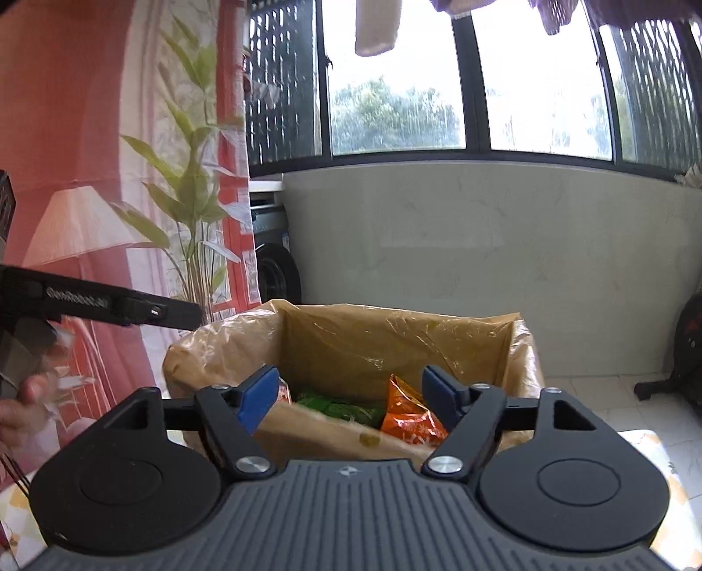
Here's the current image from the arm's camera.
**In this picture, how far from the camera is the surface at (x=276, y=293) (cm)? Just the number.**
139.8

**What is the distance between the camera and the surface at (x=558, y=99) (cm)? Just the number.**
110.2

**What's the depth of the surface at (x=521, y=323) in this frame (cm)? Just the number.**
28.4

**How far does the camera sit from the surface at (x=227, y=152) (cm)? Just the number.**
73.1

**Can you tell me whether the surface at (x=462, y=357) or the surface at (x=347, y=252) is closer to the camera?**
surface at (x=462, y=357)

